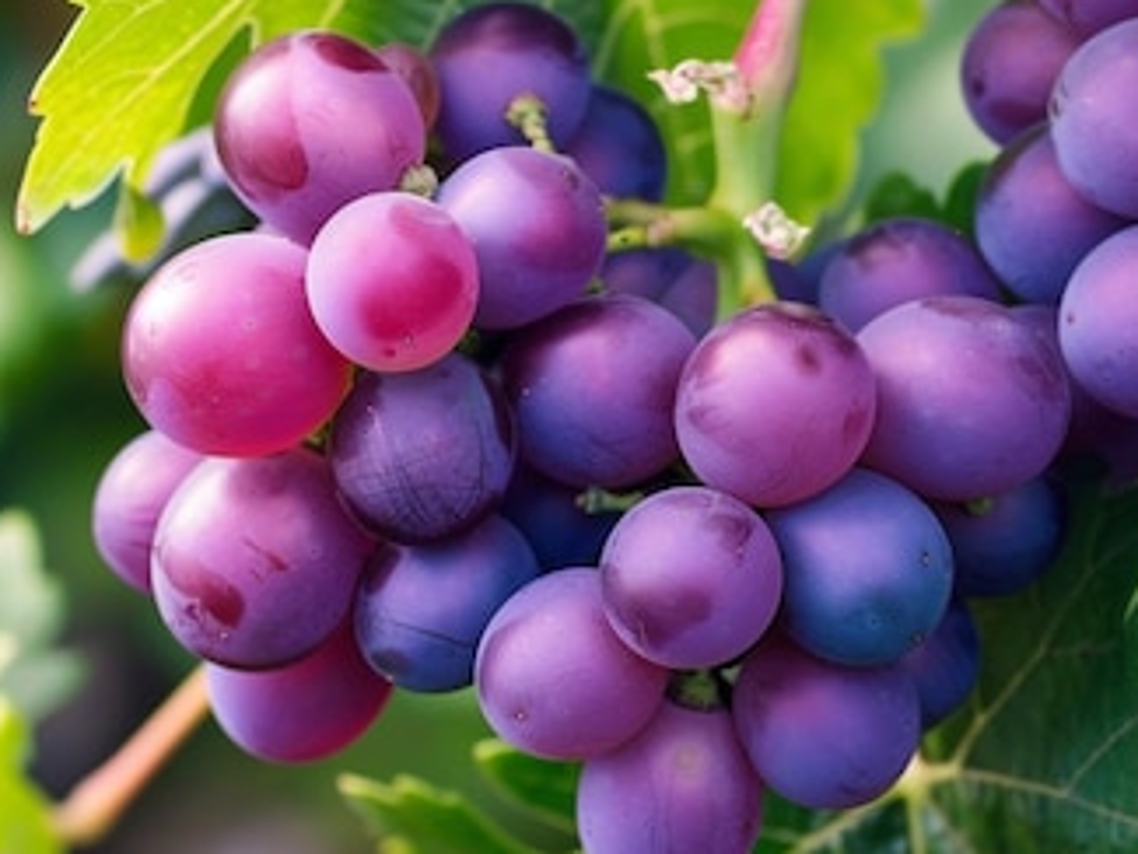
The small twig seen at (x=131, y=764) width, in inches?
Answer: That'd be about 0.2 inches.
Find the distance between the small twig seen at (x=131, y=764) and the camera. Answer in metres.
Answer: It's roughly 0.448 metres from the lens.
